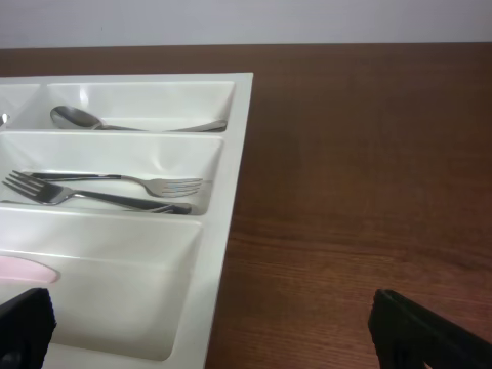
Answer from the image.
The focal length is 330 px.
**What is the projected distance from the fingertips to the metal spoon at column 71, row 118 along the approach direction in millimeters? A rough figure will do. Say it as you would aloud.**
three hundred twenty-six millimetres

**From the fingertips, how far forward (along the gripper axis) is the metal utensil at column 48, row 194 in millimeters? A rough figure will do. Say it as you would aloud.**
two hundred twenty-seven millimetres

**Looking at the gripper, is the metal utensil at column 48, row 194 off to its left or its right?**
left

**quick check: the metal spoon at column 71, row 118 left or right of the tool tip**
left

